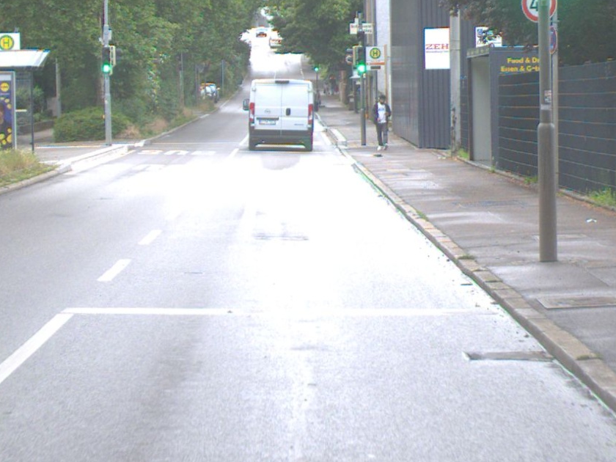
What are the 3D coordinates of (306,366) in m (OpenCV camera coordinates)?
(-0.01, 0.79, 14.84)

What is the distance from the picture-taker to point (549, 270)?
21.8 meters

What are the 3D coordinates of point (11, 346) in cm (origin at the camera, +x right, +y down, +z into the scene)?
(-185, 72, 1575)

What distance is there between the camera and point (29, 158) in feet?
164

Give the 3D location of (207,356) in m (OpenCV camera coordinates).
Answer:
(-0.62, 0.77, 15.47)

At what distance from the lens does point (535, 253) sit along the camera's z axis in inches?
949

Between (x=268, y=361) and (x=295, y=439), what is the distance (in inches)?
133

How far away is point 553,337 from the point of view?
16641 mm

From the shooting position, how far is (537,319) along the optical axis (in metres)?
17.9

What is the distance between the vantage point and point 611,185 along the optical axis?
34977 mm

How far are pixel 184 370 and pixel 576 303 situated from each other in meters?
4.78

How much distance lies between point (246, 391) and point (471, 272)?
959cm

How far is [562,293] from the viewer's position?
1906 centimetres

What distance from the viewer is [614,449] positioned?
11371 millimetres

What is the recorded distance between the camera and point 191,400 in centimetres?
1322
